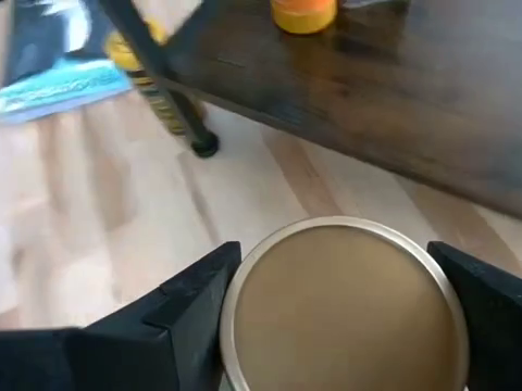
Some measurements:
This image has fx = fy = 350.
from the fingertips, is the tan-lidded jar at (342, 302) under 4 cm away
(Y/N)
Y.
